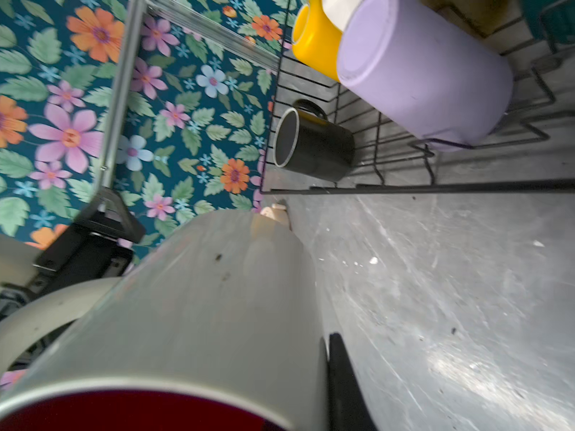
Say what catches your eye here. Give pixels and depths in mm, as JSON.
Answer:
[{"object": "white red-lined mug", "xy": [198, 298], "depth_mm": 72}]

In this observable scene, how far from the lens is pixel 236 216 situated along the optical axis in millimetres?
118

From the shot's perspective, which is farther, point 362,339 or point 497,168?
point 362,339

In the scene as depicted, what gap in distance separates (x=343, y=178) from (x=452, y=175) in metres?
0.163

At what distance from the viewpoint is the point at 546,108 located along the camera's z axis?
6.74 inches

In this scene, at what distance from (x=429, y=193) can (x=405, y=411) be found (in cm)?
23.0

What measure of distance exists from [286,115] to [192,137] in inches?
19.61

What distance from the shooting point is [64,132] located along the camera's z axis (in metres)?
0.641

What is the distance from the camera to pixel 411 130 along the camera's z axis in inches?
7.75

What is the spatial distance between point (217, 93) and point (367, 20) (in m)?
0.721

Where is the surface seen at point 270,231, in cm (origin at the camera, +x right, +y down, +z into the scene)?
(-0.7, 0.6, 11.2)

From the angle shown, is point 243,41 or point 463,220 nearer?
point 463,220

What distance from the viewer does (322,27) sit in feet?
1.034

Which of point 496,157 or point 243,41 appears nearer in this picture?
point 496,157

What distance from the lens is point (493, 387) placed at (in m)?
0.189

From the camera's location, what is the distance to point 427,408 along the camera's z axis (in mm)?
238

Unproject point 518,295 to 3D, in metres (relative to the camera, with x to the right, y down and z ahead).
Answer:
(0.191, 0.062, 0.180)

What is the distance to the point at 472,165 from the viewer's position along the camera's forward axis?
220 mm
